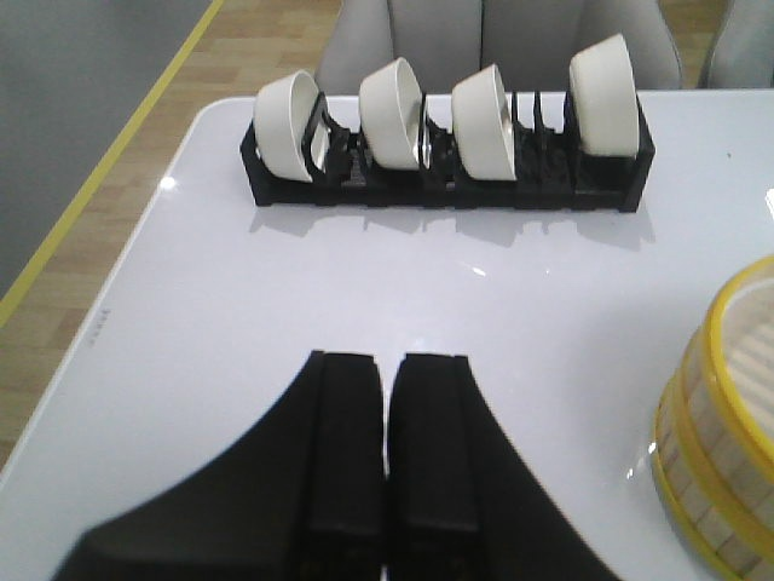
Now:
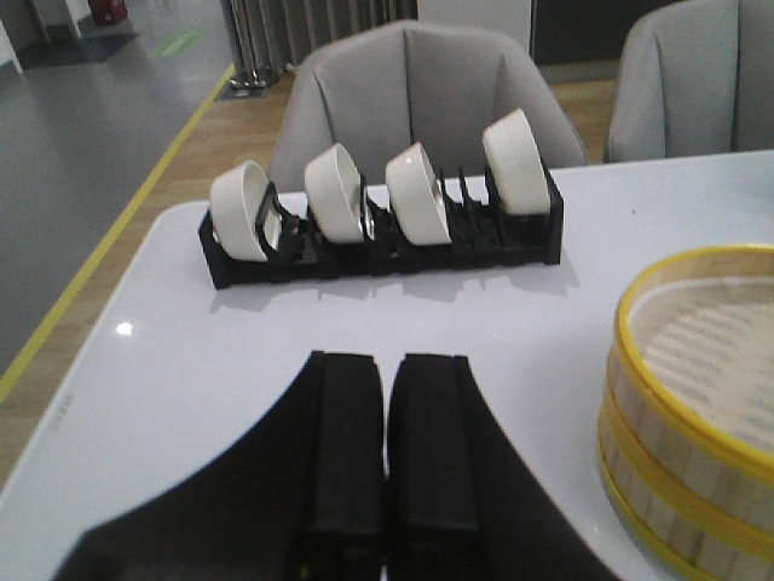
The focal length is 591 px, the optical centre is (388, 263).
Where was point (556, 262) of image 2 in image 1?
[633, 210]
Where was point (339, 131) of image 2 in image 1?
[400, 24]
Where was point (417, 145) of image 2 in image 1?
[492, 67]
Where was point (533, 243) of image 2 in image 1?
[610, 188]
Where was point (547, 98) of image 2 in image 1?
[647, 6]
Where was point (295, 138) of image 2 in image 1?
[351, 31]
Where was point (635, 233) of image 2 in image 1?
[727, 181]
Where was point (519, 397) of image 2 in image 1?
[572, 368]
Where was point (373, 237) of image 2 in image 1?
[428, 165]
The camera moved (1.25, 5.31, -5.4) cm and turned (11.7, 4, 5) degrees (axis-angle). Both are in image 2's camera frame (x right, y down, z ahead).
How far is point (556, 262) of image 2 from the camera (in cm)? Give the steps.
Same point in image 1: (633, 210)
Lens distortion: small
Without the rotation = (633, 210) rotated by (-11.7, -4, -5) degrees = (586, 312)
Parallax in y = 312 − 262 = 50 px
Pixels from centre = 312 − 263 = 49 px
Depth = (focal length × move down − pixels from centre × move ahead) ÷ parallax = (591 × 5.31 − 49 × (-5.4)) ÷ 50 = (3138.21 − (-264.6)) ÷ 50 = 3402.81 ÷ 50 = 68.1 cm
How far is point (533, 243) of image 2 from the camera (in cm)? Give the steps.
Same point in image 1: (610, 188)
Lens distortion: small
Without the rotation = (610, 188) rotated by (-11.7, -4, -5) degrees = (561, 293)
Parallax in y = 293 − 243 = 50 px
Pixels from centre = 293 − 263 = 30 px
Depth = (focal length × move down − pixels from centre × move ahead) ÷ parallax = (591 × 5.31 − 30 × (-5.4)) ÷ 50 = (3138.21 − (-162)) ÷ 50 = 3300.21 ÷ 50 = 66.0 cm
